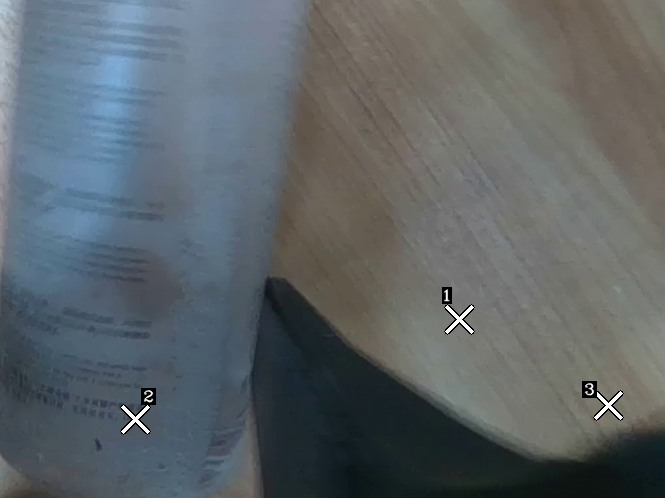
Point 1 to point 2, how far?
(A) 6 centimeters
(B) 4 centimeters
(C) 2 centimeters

(A)

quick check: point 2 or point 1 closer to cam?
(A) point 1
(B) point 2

(B)

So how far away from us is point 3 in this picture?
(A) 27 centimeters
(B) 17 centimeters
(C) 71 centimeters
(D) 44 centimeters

(B)

